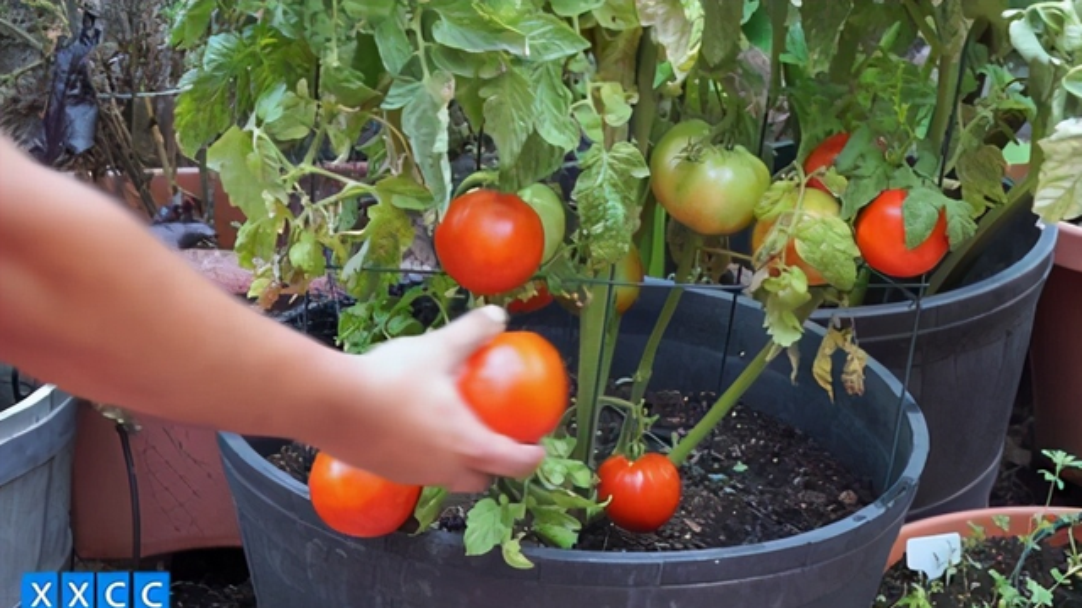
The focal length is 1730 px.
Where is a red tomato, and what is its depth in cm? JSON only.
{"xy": [359, 499], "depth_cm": 107.4}
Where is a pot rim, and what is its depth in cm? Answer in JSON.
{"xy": [670, 558], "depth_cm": 108.6}
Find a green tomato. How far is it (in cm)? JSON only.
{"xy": [705, 181], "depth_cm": 110.0}
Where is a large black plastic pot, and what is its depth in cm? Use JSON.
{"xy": [966, 360], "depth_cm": 151.7}
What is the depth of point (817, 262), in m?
1.089
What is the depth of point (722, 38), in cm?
110.0
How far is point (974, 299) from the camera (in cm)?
147.5
